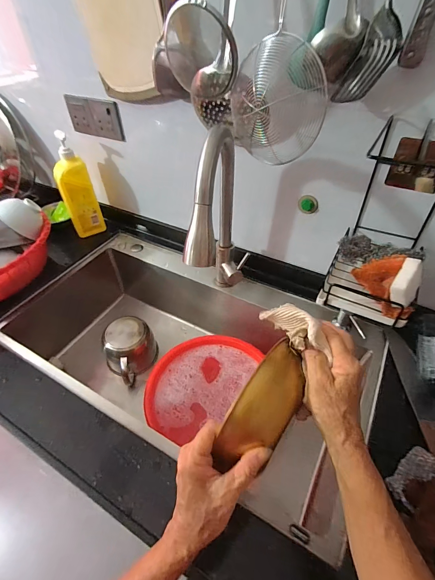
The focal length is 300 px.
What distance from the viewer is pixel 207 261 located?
47.8 cm

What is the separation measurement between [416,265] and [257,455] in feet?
1.127

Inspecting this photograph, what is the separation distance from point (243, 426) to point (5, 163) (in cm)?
107.6

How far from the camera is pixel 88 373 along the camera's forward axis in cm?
91.3

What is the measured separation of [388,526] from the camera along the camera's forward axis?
0.266 m

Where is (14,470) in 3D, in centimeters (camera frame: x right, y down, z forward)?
(-96.3, 85.6, 144.3)

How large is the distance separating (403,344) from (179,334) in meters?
0.564

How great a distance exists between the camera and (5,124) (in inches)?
35.37

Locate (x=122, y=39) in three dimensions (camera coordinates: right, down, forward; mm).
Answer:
(-185, -486, 589)

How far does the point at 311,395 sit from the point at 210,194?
1.000 ft

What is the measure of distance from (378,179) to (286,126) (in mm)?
186

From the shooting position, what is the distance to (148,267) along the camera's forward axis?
1025 millimetres

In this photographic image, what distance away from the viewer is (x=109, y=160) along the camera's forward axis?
2.779 ft

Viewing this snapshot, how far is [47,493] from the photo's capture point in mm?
1488

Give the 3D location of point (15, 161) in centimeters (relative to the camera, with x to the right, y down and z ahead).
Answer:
(-60.7, -38.7, 91.4)

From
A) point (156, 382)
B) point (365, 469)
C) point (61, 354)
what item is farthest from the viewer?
point (61, 354)

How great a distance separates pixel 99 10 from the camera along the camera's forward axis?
0.566m

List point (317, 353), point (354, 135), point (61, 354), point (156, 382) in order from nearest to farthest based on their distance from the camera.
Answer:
point (317, 353)
point (354, 135)
point (156, 382)
point (61, 354)

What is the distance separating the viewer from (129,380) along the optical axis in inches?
30.74

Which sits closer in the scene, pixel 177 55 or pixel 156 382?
pixel 177 55

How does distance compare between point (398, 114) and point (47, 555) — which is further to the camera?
point (47, 555)

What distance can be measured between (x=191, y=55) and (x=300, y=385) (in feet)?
1.916

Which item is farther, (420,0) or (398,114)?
(398,114)
